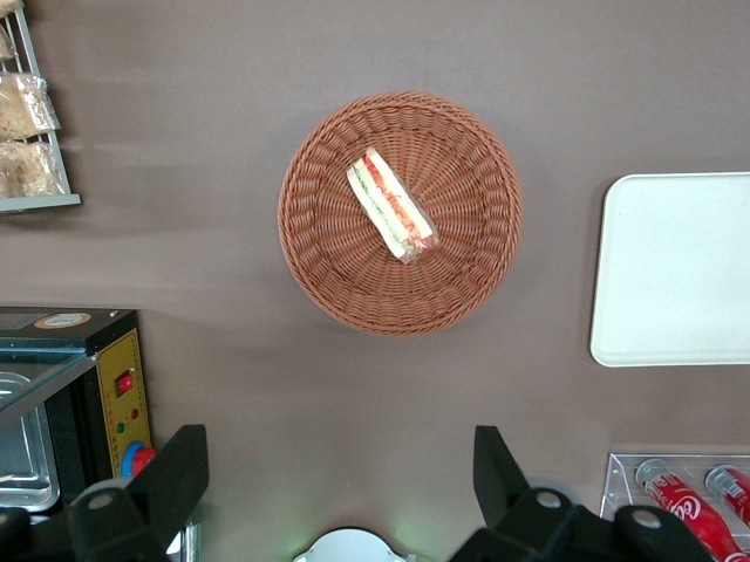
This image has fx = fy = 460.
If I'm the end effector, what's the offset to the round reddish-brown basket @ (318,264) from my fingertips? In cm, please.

left by 6.3 cm / up by 1.1 cm / forward by 43.4 cm

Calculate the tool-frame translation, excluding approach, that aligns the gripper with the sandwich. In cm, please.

right by 3.0 cm / up by 8.2 cm

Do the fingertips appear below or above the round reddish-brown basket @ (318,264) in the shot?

below

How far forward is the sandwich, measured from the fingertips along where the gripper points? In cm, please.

about 34.9 cm

